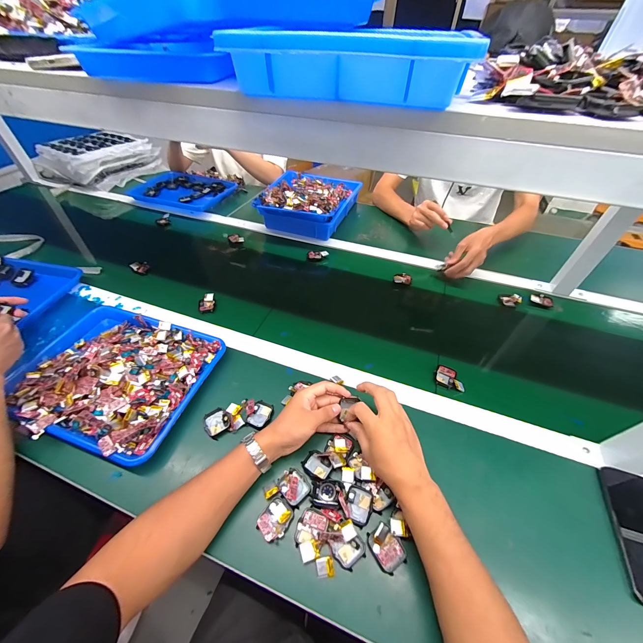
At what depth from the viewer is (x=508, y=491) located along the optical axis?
406 millimetres

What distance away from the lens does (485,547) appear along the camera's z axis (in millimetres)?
363

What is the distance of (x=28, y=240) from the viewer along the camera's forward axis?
795 mm

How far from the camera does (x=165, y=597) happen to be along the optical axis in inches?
31.88

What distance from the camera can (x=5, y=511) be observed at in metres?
0.385

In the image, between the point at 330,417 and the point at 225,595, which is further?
the point at 225,595

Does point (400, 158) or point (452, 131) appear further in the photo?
point (400, 158)

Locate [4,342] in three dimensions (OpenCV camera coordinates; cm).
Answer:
(-49.6, 3.3, 43.7)

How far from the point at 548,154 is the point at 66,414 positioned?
696mm

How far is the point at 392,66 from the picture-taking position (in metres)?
0.220

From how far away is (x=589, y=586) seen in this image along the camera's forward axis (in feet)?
1.109

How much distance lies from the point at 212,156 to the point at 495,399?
148.3cm

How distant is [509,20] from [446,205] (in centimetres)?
46.2

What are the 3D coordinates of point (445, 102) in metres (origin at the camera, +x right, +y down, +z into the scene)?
(0.103, -0.181, 0.233)

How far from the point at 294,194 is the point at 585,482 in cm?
89.6

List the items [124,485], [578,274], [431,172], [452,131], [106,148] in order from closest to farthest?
[452,131] → [431,172] → [124,485] → [578,274] → [106,148]

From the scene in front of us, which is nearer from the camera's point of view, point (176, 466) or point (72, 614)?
point (72, 614)

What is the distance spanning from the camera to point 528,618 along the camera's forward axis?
32.2cm

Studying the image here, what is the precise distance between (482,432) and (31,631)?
1.870ft

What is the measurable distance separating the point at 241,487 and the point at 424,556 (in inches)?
9.33

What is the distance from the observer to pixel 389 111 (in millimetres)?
256

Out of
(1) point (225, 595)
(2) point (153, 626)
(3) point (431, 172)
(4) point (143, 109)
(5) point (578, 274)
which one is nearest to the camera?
(3) point (431, 172)

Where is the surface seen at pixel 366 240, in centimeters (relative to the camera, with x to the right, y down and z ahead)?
(14.0, -25.0, 86.4)
